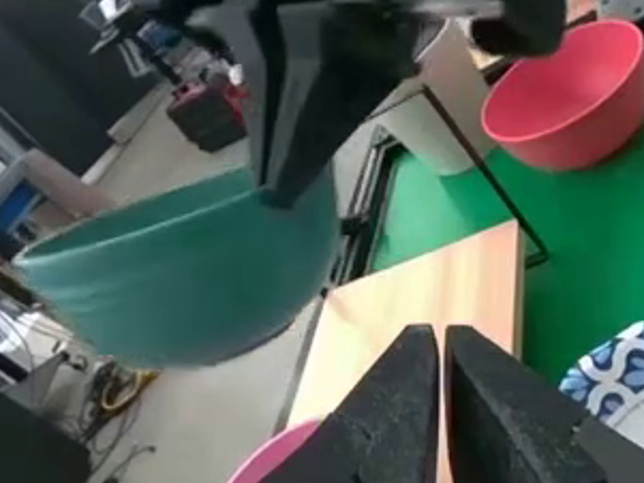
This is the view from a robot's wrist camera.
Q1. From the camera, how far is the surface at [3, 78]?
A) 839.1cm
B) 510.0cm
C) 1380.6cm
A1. B)

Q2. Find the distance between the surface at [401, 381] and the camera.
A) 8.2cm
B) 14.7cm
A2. A)

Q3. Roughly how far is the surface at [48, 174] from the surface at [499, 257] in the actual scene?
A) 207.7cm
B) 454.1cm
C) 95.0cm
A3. B)

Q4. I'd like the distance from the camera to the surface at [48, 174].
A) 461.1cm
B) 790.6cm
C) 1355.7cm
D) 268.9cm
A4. A)

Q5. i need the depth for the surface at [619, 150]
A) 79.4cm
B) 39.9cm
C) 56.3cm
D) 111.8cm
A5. C)

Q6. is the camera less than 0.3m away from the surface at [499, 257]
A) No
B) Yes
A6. A)

